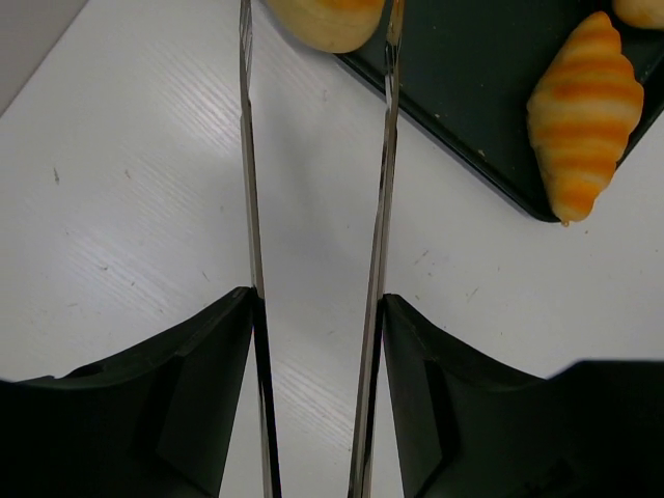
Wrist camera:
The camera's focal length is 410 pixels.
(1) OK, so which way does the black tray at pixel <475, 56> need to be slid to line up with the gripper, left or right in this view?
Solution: Left.
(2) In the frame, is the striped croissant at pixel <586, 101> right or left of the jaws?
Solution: Right.
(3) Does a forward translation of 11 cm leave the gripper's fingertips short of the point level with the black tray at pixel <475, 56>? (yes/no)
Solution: Yes.
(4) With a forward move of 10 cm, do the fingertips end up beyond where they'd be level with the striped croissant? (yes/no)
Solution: No.
